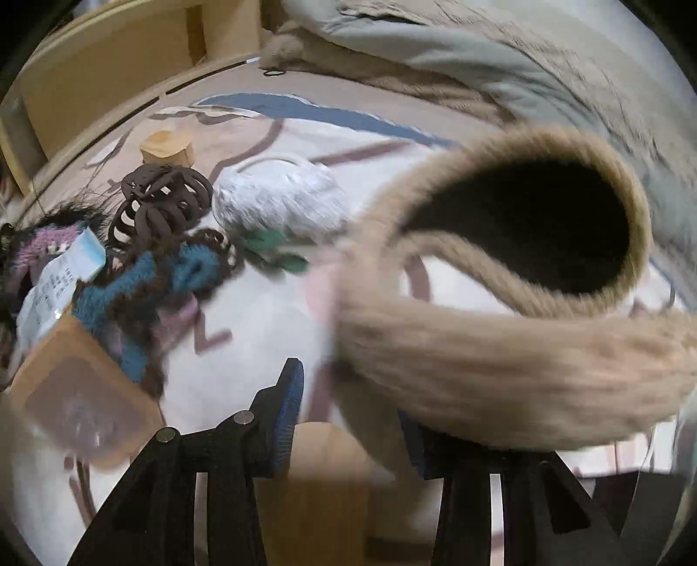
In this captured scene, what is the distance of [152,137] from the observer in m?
0.196

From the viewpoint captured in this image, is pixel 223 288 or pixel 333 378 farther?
pixel 223 288

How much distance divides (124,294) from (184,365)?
0.163 feet

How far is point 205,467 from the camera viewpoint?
0.197 ft

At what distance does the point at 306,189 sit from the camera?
0.429 ft

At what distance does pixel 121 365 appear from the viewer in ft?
0.307

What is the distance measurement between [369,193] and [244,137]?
142 mm

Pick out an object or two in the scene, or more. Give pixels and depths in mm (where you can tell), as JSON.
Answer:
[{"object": "cardboard box", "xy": [79, 400]}, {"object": "beige fuzzy basket", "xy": [501, 365], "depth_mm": 51}, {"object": "blurred tan block", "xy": [322, 469], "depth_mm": 90}, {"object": "green clip", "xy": [274, 252], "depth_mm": 143}]

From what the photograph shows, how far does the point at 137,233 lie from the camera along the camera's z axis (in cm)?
12.0

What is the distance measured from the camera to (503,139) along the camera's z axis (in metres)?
0.090

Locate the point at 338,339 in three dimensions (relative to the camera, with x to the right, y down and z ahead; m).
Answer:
(-0.006, 0.018, 0.129)

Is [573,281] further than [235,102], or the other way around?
[235,102]

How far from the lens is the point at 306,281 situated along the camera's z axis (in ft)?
0.481

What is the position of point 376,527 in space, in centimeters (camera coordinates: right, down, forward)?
(1.0, 9.5, 8.5)

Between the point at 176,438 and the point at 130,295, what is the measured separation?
0.229ft

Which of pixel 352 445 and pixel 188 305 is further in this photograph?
pixel 188 305

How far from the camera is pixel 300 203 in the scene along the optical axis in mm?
130

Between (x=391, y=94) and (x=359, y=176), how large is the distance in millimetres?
335
